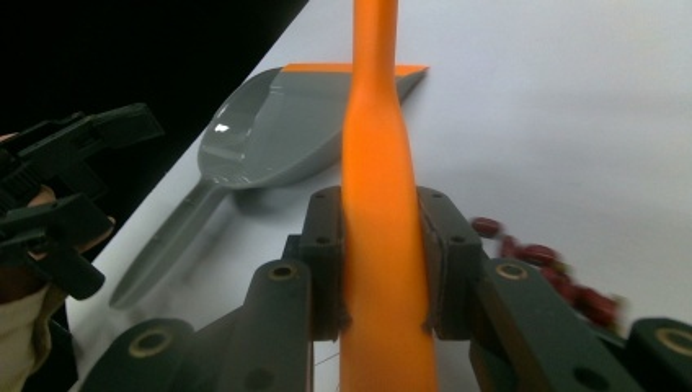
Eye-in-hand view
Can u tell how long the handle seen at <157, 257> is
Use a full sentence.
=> The longest side of the handle seen at <157, 257> is approximately 0.101 meters.
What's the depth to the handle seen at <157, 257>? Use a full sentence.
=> The handle seen at <157, 257> lies at roughly 0.235 meters from the camera.
